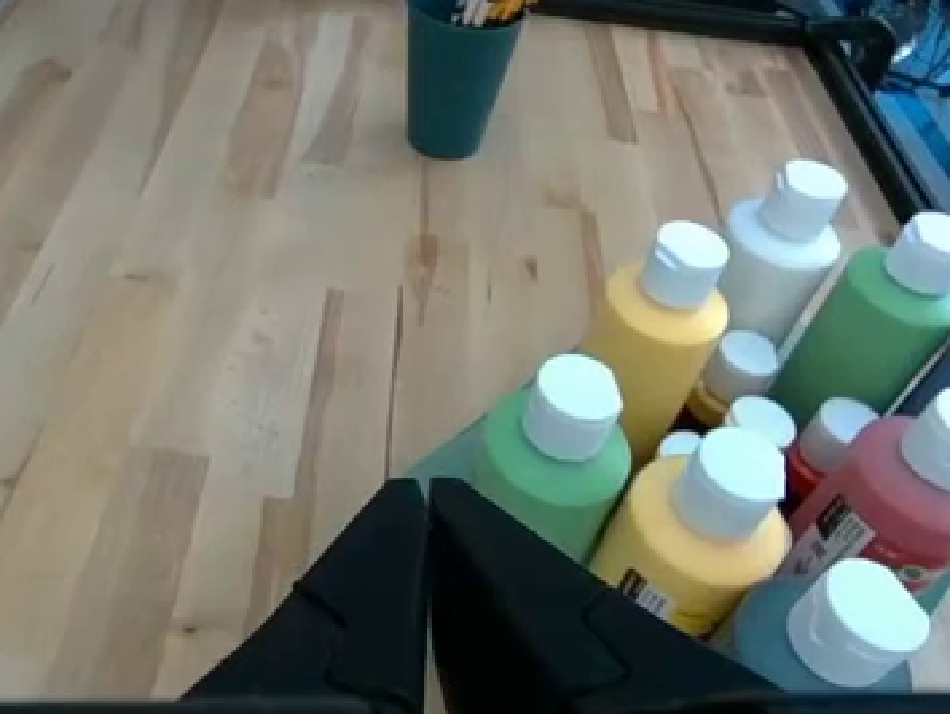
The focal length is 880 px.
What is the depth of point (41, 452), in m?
0.431
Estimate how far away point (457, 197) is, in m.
0.604
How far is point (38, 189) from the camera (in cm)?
56.9
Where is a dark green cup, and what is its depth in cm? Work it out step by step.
Pixel: (457, 55)
Endpoints: (409, 65), (508, 65)
Span in pixels = 508 - 409 = 99 px
Real span ≈ 6.6 cm
Distance from the camera = focal length · real span / span in pixels = 880 · 6.6 / 99 = 58.7 cm
